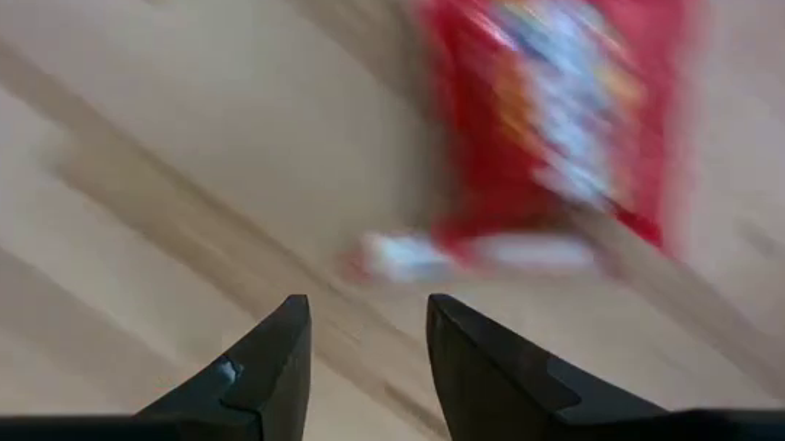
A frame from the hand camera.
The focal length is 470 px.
Prompt: Is the pixel column number of the lone red packet located at 556,97 higher than that of the image's centre column?
Response: Yes

Prompt: If the photo is trimmed a little at a time from the top, which of the lone red packet located at 556,97 or the stick located at 454,254 gets cut off first?
Response: The lone red packet

